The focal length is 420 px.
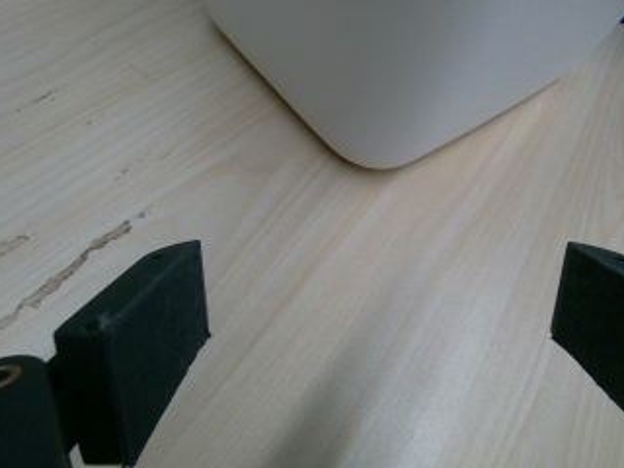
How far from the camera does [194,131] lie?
21.8cm

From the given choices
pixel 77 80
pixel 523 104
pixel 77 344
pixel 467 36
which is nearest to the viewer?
pixel 77 344

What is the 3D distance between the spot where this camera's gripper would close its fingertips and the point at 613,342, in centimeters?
5.5

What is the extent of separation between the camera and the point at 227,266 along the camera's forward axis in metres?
0.18

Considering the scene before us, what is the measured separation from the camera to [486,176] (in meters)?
0.24

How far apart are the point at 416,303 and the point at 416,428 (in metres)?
0.05

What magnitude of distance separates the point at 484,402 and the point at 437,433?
1.02 inches

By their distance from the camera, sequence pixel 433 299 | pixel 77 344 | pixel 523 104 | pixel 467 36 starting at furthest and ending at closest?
pixel 523 104 → pixel 433 299 → pixel 467 36 → pixel 77 344

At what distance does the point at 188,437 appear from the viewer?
0.489 ft

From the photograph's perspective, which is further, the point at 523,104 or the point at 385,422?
the point at 523,104

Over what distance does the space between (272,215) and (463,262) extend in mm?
97

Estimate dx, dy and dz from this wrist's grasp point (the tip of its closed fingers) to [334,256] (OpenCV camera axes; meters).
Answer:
(-0.007, 0.003, 0.083)

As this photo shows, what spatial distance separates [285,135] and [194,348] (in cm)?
15.5

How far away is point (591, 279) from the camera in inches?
3.22

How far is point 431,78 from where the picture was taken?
164 mm

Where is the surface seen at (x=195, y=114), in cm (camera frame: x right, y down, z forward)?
(-6.0, -6.2, 22.4)

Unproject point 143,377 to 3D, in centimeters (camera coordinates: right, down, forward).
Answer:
(-2.8, 2.4, 7.4)

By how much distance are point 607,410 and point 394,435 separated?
0.334 feet

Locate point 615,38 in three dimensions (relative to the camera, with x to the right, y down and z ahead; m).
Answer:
(0.270, -0.175, 0.355)

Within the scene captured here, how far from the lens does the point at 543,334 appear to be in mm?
193

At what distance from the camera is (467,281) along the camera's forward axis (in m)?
0.20

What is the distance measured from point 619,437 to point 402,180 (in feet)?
0.51

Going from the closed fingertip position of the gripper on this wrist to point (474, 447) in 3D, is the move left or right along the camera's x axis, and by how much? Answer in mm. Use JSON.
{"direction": "right", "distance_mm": 46}

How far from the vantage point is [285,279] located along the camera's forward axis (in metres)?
0.19

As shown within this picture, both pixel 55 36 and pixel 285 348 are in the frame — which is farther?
pixel 55 36

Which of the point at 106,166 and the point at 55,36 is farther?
the point at 55,36

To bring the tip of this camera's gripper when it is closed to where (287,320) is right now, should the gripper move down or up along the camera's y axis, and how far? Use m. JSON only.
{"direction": "down", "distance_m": 0.028}
